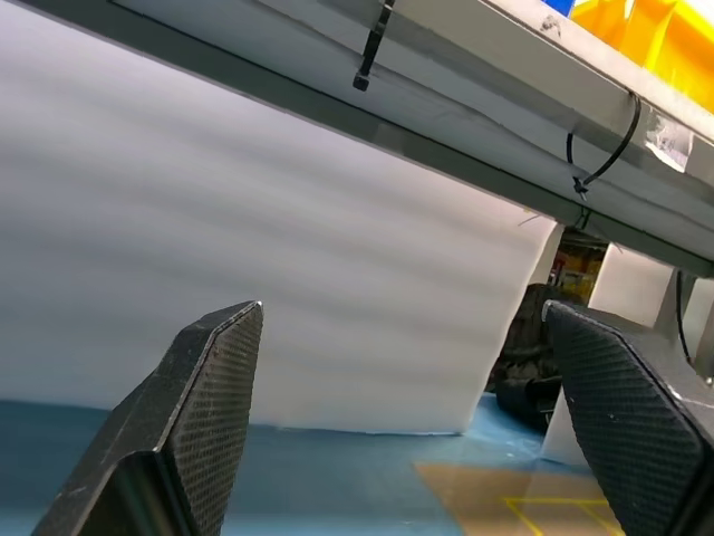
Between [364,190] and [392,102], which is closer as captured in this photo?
[392,102]

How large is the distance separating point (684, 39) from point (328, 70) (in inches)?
11.40

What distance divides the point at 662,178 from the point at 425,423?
22.19 inches

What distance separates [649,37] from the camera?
1.089ft

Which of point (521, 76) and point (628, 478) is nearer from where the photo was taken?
point (628, 478)

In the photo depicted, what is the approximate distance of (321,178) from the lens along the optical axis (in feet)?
1.876

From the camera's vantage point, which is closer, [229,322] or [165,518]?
[165,518]

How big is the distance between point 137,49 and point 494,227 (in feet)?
1.761

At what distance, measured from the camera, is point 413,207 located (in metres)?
0.632

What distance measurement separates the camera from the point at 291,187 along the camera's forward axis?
1.838 feet

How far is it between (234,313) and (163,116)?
1.568 ft

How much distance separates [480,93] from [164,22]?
0.305m

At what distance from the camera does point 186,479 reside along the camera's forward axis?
61mm

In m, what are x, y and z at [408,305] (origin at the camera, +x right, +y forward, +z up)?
(0.087, 0.673, -0.058)

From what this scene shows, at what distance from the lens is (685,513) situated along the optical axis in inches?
2.43

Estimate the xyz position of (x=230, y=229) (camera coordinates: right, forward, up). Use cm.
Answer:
(-15.2, 54.5, 4.7)

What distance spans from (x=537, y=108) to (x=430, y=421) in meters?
0.606

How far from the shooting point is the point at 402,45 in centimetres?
25.5

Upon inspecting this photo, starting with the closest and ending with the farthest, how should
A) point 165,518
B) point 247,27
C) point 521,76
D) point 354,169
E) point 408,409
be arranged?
point 165,518
point 521,76
point 247,27
point 354,169
point 408,409

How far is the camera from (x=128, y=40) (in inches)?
15.66

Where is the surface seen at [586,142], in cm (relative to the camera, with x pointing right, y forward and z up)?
(17.1, 31.7, 9.2)

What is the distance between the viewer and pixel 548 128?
31.7 centimetres

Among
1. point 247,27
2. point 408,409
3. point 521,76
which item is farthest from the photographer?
point 408,409
